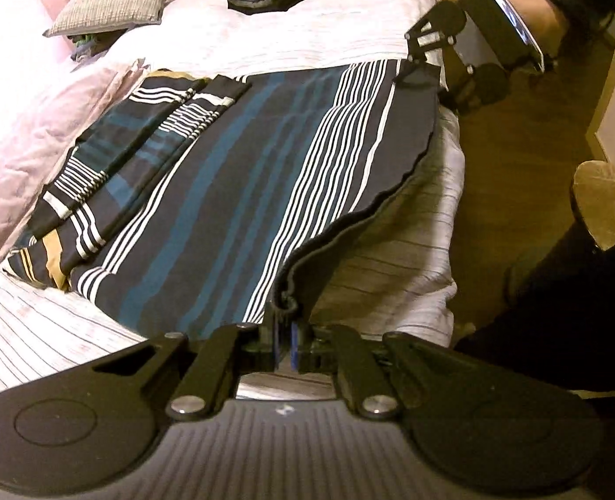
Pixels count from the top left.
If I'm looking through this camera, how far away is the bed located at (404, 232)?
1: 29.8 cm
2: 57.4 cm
1
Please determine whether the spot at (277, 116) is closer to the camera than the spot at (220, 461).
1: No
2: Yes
1
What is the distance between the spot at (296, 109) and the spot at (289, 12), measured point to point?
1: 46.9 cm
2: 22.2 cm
1
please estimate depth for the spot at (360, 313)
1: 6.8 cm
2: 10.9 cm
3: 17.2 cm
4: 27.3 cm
4
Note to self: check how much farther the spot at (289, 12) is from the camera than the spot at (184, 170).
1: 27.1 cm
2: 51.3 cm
1
